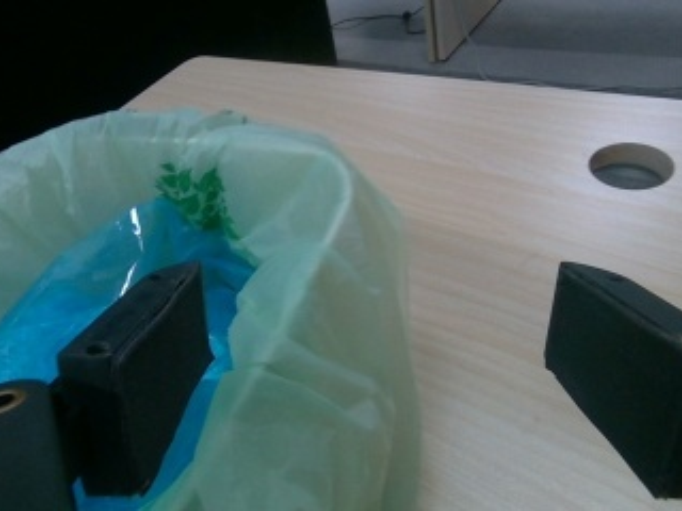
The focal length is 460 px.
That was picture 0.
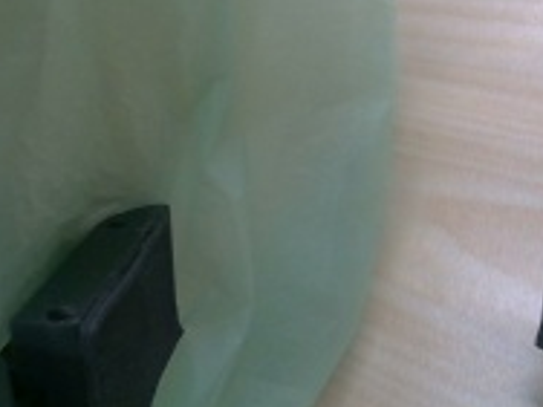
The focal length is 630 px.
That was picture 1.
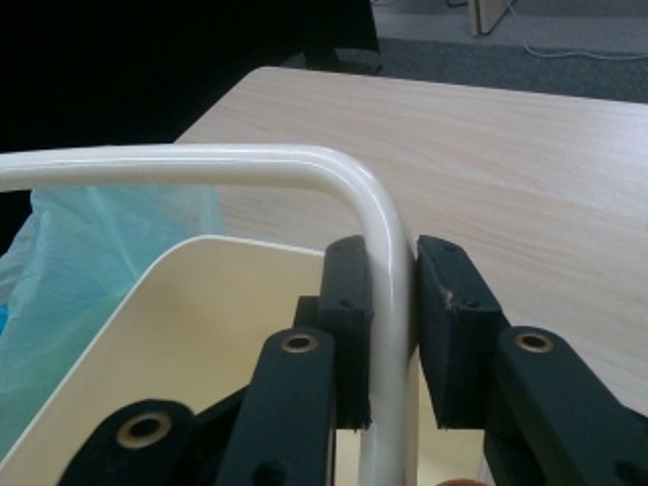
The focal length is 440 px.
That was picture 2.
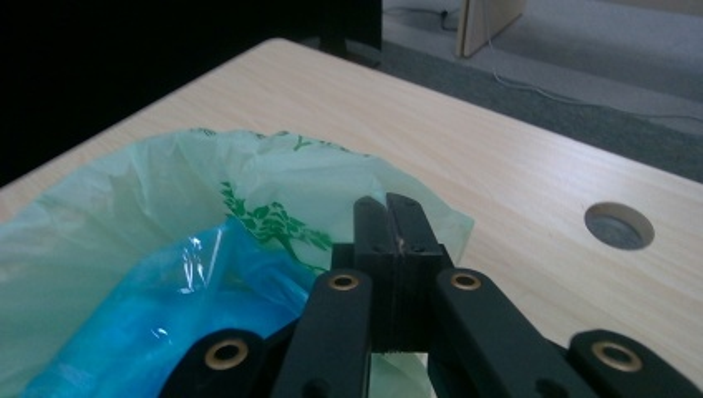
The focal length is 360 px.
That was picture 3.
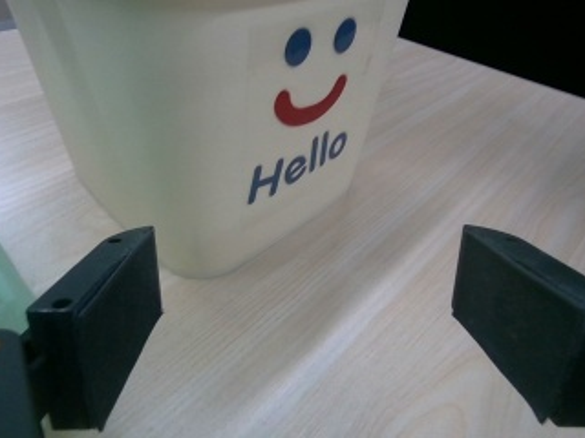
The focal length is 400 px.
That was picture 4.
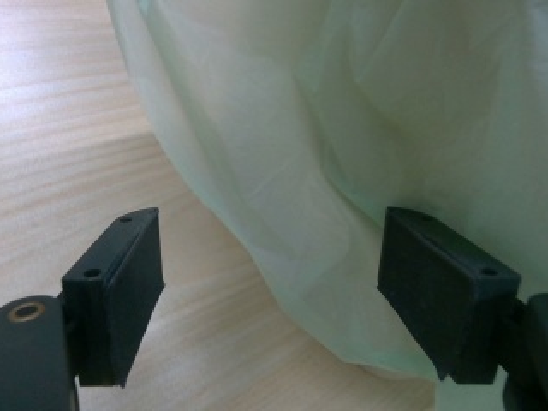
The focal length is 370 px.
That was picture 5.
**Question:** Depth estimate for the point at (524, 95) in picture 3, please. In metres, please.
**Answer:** 1.465 meters.

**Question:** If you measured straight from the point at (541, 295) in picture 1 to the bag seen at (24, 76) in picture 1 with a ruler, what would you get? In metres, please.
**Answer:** 0.102 meters.

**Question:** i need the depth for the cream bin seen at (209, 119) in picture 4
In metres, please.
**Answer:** 0.137 meters.

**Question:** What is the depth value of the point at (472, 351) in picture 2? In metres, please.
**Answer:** 0.073 meters.

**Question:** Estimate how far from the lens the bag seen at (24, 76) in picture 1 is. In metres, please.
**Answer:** 0.081 meters.

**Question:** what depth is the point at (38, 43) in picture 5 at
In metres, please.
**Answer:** 0.200 meters.

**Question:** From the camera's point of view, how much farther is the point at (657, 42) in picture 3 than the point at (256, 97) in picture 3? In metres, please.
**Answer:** 1.118 meters.

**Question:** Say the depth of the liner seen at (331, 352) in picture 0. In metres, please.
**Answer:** 0.120 meters.

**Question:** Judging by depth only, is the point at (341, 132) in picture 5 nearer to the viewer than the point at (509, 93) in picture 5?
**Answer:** No.

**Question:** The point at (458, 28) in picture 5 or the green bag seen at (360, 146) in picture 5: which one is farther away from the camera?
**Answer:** The green bag seen at (360, 146) in picture 5.

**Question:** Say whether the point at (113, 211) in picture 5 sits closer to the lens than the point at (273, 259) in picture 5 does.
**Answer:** No.

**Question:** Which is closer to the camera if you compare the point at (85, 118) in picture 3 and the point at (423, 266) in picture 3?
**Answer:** The point at (423, 266) in picture 3.

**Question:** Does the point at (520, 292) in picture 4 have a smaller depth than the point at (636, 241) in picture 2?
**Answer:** Yes.

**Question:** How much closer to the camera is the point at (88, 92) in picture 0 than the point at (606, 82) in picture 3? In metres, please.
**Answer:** 0.353 meters.

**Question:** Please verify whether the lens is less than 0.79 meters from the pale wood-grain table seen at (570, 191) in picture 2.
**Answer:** Yes.

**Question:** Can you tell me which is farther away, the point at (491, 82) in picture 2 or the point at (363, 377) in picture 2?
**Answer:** The point at (491, 82) in picture 2.

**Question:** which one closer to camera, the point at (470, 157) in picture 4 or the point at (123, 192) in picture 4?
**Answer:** The point at (123, 192) in picture 4.

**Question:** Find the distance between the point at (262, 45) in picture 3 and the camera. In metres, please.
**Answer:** 0.586 meters.

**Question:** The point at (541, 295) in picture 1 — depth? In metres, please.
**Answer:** 0.124 meters.

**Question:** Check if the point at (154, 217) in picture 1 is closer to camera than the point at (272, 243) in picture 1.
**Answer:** Yes.

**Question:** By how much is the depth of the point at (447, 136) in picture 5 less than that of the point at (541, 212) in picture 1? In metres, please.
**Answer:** 0.049 meters.

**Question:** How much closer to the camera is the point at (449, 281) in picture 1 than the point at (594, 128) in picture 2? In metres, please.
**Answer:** 0.214 meters.

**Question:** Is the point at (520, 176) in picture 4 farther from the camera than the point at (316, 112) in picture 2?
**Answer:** No.

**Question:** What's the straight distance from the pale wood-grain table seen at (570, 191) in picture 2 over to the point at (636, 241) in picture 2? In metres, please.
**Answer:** 0.061 meters.

